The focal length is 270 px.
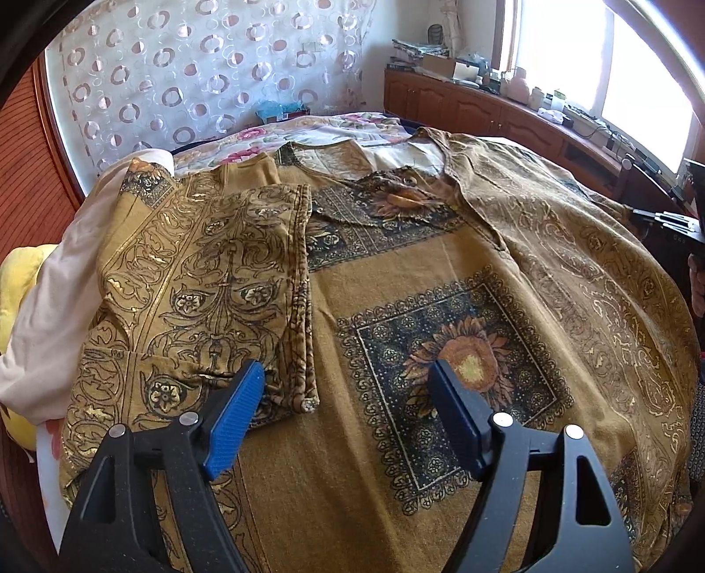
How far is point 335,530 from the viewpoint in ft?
0.249

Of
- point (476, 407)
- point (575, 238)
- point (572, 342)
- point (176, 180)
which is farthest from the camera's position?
point (176, 180)

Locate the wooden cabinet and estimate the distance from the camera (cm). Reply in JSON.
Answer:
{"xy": [476, 110], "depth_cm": 112.8}

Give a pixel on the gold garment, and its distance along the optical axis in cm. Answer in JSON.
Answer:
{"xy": [440, 318], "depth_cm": 13.7}

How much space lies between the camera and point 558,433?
3.62 inches

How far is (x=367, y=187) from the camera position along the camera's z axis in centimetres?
21.0

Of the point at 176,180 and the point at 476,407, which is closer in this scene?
the point at 476,407

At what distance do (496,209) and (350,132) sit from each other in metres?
1.020

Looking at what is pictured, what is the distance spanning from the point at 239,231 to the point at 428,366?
0.143 metres

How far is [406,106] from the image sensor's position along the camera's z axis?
62.84 inches

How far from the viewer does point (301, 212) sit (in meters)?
0.180

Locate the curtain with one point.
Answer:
(198, 84)

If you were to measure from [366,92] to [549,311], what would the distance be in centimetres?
219.5

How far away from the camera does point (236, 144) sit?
952 mm

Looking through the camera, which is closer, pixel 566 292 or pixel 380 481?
pixel 380 481

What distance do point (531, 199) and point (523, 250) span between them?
0.078 metres

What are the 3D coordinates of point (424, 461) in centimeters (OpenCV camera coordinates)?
(3.2, 6.7, 9.3)

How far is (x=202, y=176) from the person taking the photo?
220 mm

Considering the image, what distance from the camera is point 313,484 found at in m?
0.088

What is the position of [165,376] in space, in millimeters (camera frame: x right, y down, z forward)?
(-86, 37, 104)
